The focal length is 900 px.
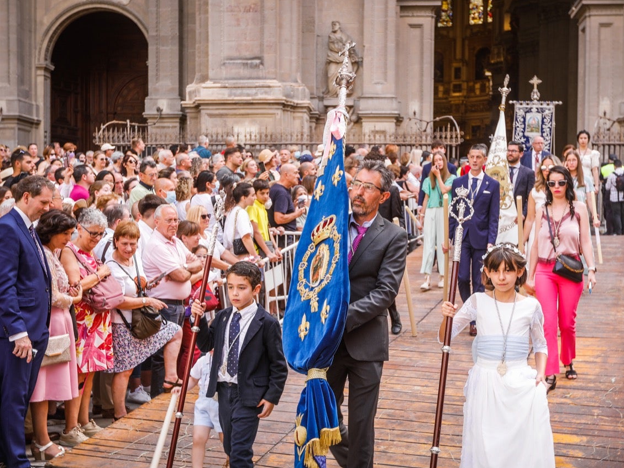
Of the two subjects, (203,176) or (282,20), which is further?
(282,20)

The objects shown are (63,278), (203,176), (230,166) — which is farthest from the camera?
(230,166)

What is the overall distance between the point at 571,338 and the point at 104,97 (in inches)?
1093

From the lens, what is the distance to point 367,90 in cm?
2596

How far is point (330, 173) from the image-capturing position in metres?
5.65

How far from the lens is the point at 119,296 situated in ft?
26.0

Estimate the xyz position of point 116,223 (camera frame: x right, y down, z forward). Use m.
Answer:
(-1.87, -0.10, 8.66)

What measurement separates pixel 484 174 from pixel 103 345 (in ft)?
16.0

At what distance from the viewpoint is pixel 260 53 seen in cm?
2471

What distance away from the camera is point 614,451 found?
21.8 ft

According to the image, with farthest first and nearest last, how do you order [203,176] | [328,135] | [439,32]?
[439,32]
[203,176]
[328,135]

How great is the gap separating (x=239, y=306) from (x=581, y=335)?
19.4ft

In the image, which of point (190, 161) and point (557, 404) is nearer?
point (557, 404)

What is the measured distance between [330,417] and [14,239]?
2.66m

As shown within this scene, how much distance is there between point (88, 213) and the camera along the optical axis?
7.74 metres

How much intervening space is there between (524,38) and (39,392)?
117ft

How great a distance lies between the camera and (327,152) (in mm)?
5773

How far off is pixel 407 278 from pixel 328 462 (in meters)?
3.77

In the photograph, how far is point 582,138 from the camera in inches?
618

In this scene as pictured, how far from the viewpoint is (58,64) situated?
3208cm

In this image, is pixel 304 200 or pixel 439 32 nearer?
pixel 304 200

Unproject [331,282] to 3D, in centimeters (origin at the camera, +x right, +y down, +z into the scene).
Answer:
(12, 29, 529)

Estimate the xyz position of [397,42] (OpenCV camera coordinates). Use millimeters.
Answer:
(2561, -5743, 26968)
